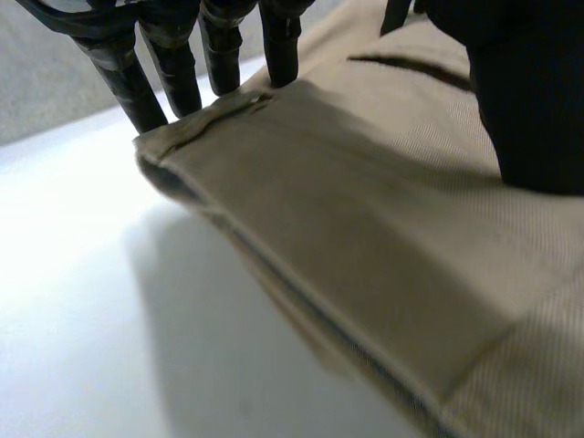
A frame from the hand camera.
Relative to the camera, the spot at column 23, row 23 sits at a depth of 49 cm.
Measured point to point, the spot at column 94, row 147 and the spot at column 23, row 23 are 20 cm apart.
The camera is separated from the spot at column 21, row 134 by 53 cm.
Between the spot at column 94, row 147 and the spot at column 93, row 102, the one that lies farther from the camera is the spot at column 93, row 102.
Looking through the camera, the spot at column 34, row 121 is about 53 cm away.
Straight-line distance, the spot at column 34, row 121 to the spot at column 93, row 102: 9 cm.
Along the camera's viewing axis, the spot at column 44, row 81 is 52 cm out.
The segment joining the spot at column 21, row 134 and the spot at column 44, row 81 has a length of 9 cm.
